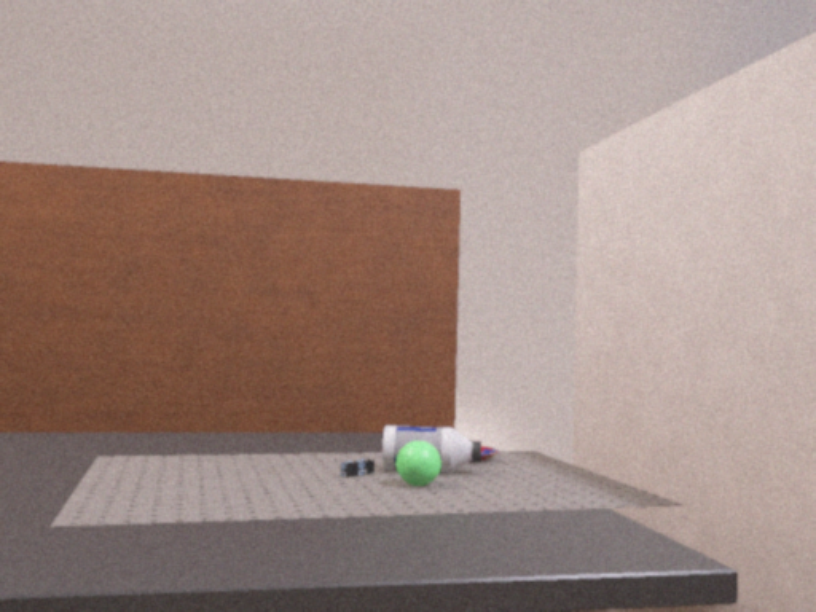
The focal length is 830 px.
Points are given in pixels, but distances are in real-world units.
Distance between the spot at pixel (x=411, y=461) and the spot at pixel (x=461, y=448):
126 mm
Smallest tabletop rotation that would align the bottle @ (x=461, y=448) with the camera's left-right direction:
5 degrees
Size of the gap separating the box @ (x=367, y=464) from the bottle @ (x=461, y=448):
11 mm
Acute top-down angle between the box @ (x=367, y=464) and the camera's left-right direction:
47 degrees
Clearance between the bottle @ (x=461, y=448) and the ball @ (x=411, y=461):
46 mm
